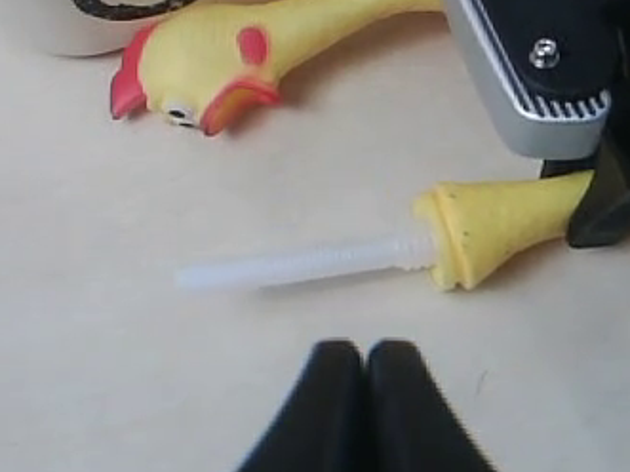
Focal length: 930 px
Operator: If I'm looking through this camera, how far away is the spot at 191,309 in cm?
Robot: 36.6 centimetres.
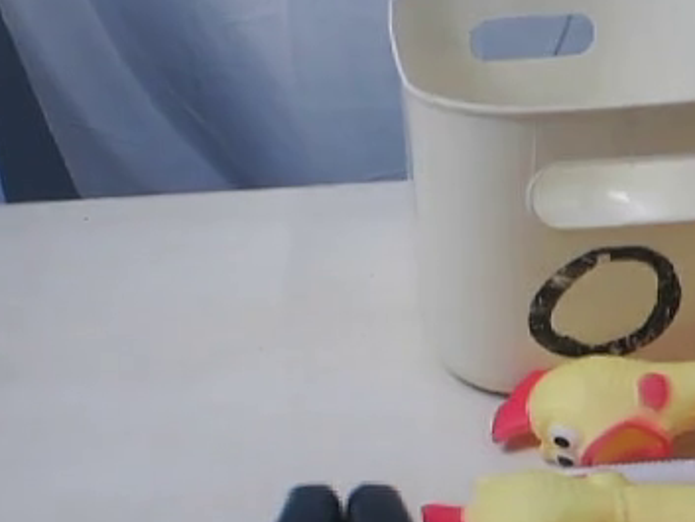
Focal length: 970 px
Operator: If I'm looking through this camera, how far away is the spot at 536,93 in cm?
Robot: 61.2 centimetres.
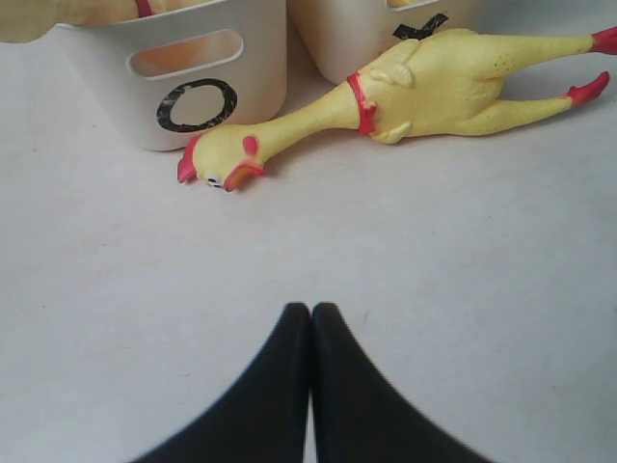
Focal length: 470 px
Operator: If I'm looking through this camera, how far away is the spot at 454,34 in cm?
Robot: 36.9 centimetres.
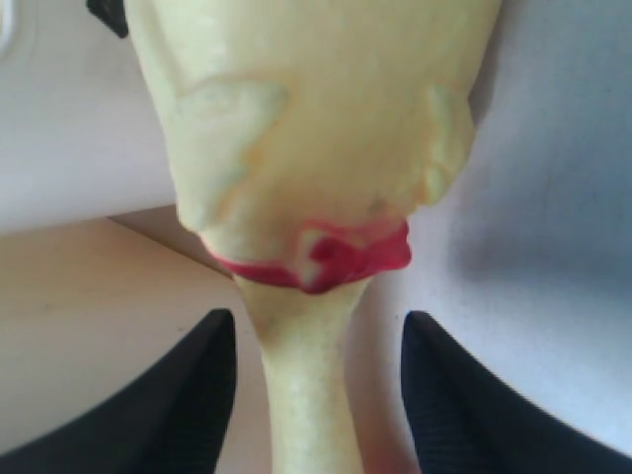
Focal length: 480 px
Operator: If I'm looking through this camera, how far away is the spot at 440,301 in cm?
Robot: 13.6 centimetres.
